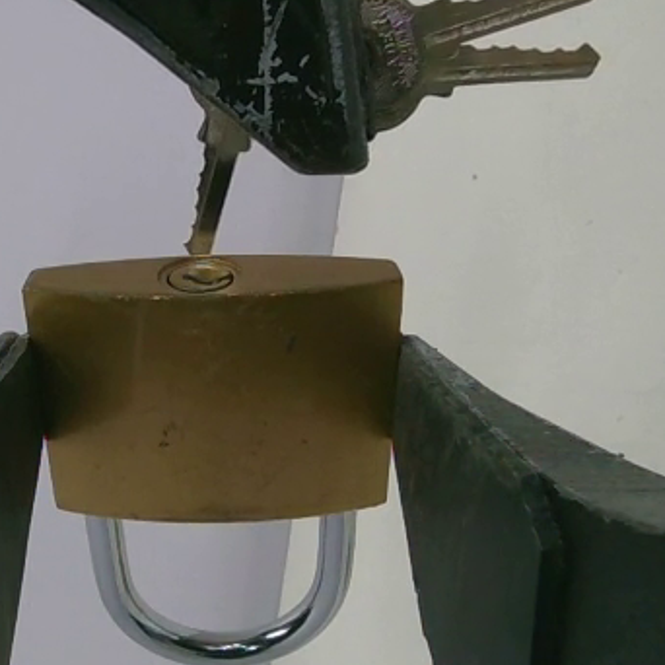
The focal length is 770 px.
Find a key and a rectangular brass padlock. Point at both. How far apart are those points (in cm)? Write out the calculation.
Key: pixel (222, 137), depth ≈ 13.1 cm
Rectangular brass padlock: pixel (222, 389), depth ≈ 13.2 cm
Offset across the image ≈ 4.4 cm
Depth offset = 13.2 - 13.1 = 0.1 cm
Total distance = √(offset across the image² + depth offset²) = √(4.4² + 0.1²) = 4.4 cm
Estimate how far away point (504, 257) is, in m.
0.487
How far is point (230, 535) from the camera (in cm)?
66.7
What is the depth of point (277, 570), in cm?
67.7
